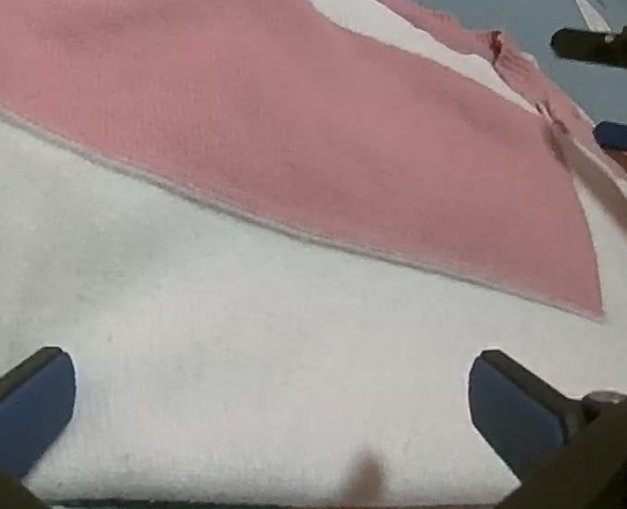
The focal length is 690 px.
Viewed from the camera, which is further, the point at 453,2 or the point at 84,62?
the point at 453,2

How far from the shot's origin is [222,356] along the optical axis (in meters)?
0.18

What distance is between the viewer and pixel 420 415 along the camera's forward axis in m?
0.21

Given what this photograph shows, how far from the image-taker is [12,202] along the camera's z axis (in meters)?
0.15

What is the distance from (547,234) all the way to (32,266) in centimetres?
23.1

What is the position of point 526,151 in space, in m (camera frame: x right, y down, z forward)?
(0.107, -0.050, 0.329)

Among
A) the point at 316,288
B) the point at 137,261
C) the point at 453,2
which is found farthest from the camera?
the point at 453,2

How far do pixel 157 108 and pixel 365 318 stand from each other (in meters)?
0.09

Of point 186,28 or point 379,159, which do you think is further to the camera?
point 379,159

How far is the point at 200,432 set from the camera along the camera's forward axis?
16.3 centimetres

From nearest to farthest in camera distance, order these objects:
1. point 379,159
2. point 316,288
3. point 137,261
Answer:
1. point 137,261
2. point 316,288
3. point 379,159

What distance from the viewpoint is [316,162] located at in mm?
229

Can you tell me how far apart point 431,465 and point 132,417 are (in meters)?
0.10

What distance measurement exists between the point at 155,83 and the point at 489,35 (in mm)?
295

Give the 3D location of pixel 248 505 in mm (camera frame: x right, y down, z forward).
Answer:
(-16, 67, 173)

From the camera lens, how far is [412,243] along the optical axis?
243mm

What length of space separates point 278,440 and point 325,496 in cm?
2.2

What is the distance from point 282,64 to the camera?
0.24 meters

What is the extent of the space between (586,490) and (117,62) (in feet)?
0.56

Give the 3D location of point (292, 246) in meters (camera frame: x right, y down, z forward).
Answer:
(-0.006, -0.002, 0.207)

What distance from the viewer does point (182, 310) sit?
0.574 ft

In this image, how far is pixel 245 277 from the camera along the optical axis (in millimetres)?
192

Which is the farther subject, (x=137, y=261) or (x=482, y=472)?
(x=482, y=472)
